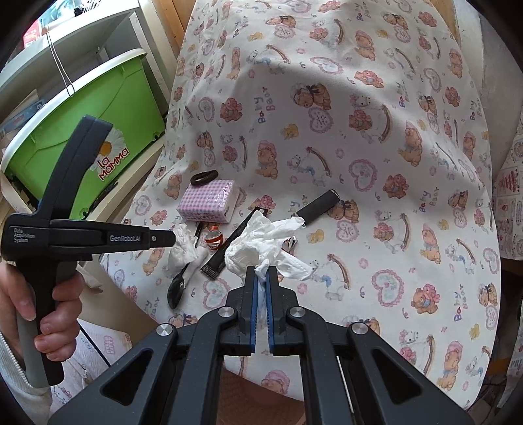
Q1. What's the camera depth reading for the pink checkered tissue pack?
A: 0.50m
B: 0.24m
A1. B

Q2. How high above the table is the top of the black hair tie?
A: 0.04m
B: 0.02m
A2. A

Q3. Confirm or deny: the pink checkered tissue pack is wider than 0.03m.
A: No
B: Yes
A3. B

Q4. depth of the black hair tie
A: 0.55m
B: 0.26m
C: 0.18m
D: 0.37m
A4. B

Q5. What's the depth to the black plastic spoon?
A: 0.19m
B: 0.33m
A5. A

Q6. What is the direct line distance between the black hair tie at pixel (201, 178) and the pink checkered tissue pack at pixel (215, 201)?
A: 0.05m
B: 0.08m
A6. A

